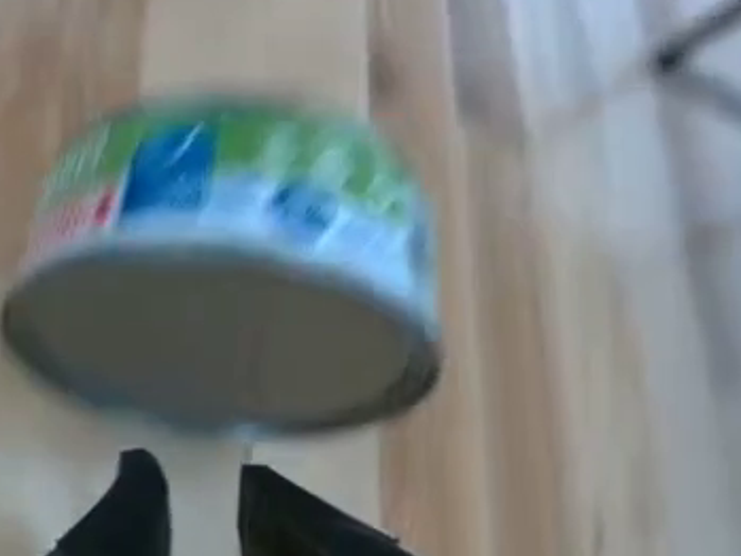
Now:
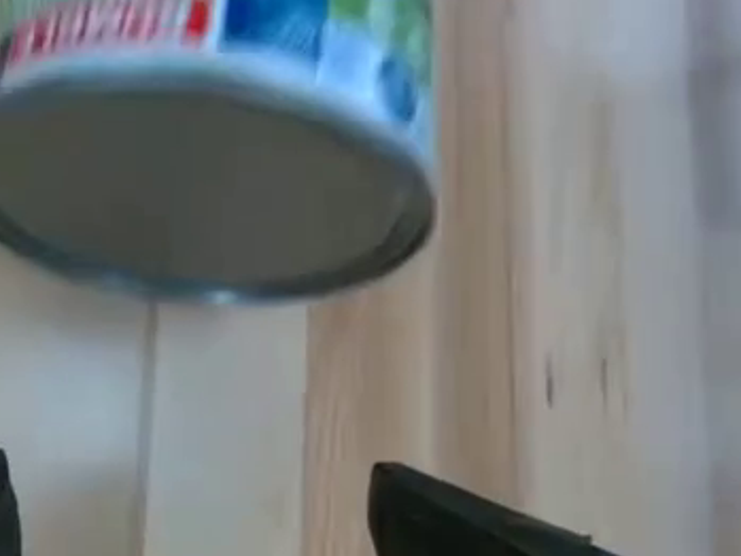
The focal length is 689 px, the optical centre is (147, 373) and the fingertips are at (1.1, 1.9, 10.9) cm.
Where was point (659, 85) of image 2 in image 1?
[656, 251]
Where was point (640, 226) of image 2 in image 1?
[659, 382]
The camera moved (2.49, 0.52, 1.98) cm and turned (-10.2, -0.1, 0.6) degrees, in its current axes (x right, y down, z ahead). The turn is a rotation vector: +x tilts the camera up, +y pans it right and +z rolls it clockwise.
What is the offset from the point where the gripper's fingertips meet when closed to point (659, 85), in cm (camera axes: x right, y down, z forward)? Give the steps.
Match in image 1: (656, 251)
Lens distortion: small, but the shift is too small to rely on once the turn is undone
Depth by eye ≈ 25.8 cm
Right of the camera ≈ 19.4 cm
Down from the camera ≈ -11.0 cm
From the fingertips = (right, down, depth) - fingertips = (19.4, -11.0, 25.8) - (1.1, 1.9, 10.9) = (18.3, -12.9, 14.9) cm
If I closed now, would that point be between the fingertips? no
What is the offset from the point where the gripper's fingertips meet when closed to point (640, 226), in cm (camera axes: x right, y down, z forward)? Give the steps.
Match in image 1: (659, 382)
Lens distortion: small, but the shift is too small to rely on once the turn is undone
Depth by eye ≈ 24.4 cm
Right of the camera ≈ 17.7 cm
Down from the camera ≈ -5.3 cm
From the fingertips = (right, down, depth) - fingertips = (17.7, -5.3, 24.4) - (1.1, 1.9, 10.9) = (16.6, -7.2, 13.5) cm
If I closed now, would that point be between the fingertips? no
